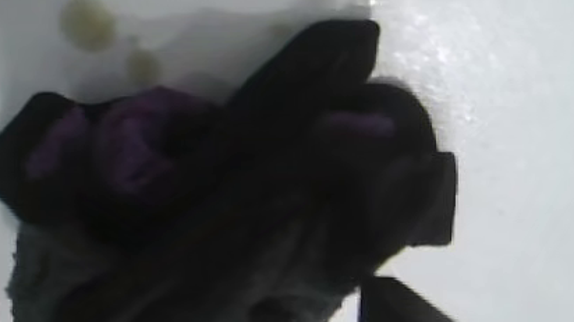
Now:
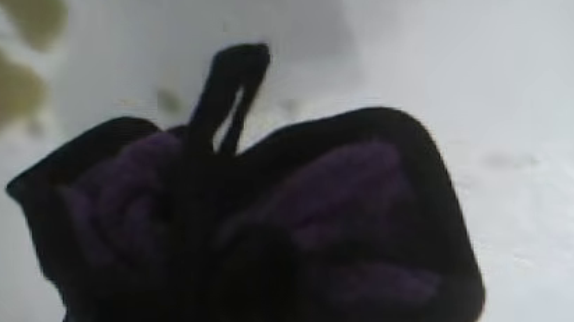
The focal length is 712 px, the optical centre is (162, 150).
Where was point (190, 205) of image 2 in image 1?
moved
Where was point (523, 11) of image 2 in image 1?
out of view
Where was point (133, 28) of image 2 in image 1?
out of view
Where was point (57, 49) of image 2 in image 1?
out of view
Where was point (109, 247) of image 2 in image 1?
moved
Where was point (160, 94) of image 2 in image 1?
out of view
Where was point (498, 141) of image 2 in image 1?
out of view
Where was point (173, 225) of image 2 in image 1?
moved
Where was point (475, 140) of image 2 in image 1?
out of view
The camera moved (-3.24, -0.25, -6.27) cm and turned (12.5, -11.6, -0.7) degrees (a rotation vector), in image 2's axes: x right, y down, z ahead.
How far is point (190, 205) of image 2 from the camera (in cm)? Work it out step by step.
Same point in image 1: it moved, so can't triangulate
Depth by eye: about 12.4 cm
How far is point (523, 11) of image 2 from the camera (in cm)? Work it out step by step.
Same point in image 1: out of view, so can't triangulate
Depth by eye: about 18.6 cm
